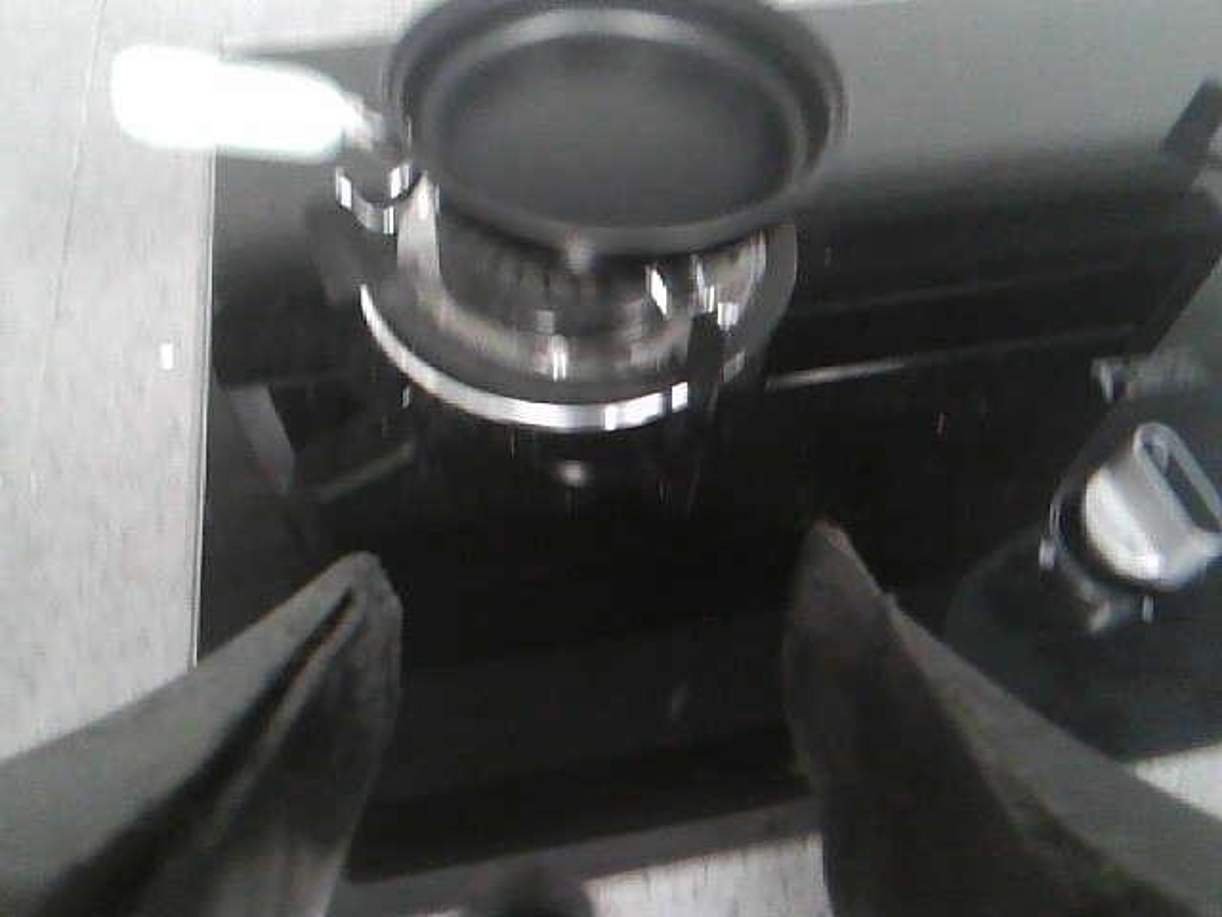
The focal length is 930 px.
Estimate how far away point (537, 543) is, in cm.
32.2
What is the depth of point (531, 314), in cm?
34.8
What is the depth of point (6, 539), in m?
0.318
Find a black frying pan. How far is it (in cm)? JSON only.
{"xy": [596, 125], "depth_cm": 35.0}
